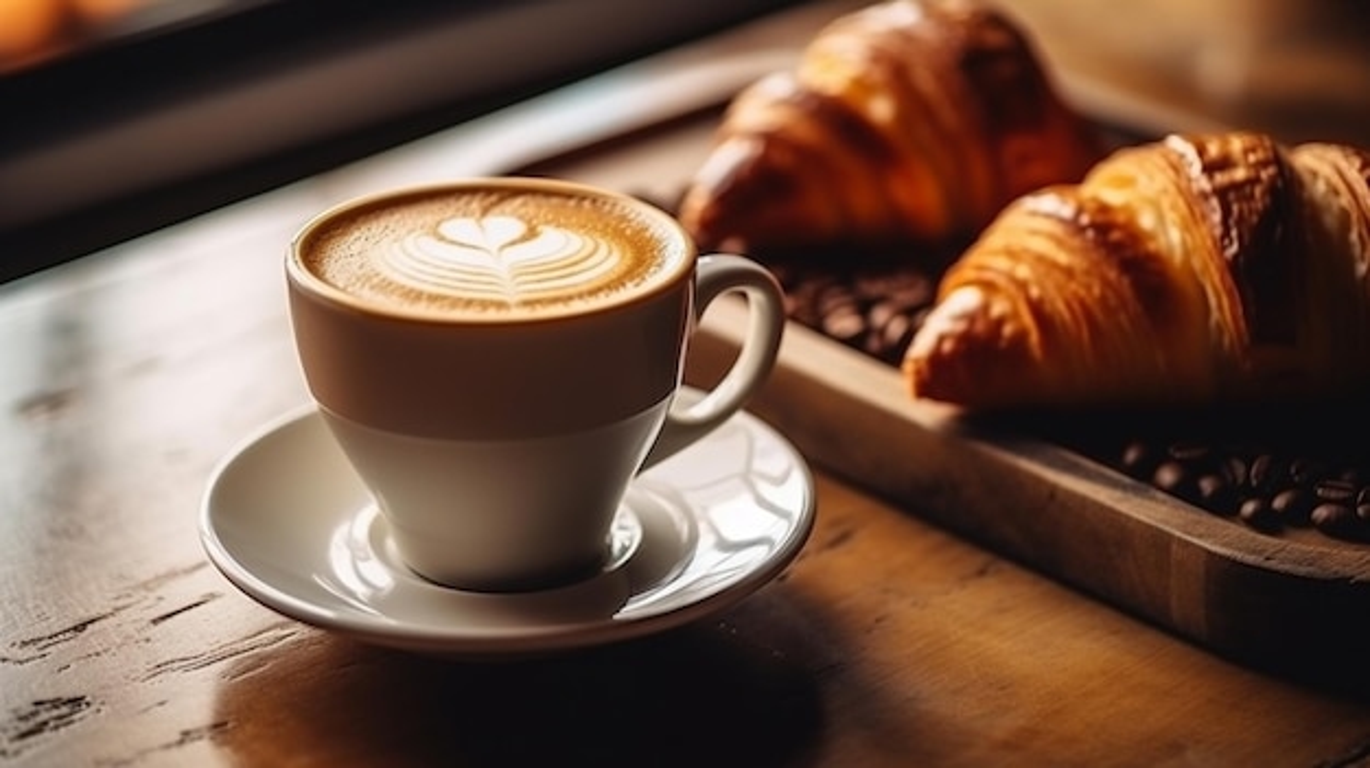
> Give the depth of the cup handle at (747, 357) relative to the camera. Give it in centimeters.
80.2 centimeters or so.
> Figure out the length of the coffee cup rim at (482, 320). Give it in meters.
It's about 0.094 meters long.
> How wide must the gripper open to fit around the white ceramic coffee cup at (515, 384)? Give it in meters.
My estimate is 0.094 meters.
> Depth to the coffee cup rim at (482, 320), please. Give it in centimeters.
Its depth is about 71.8 centimeters.
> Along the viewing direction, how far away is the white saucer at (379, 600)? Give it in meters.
Maybe 0.753 meters.
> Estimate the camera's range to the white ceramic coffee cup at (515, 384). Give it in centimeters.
It's about 72.4 centimeters away.
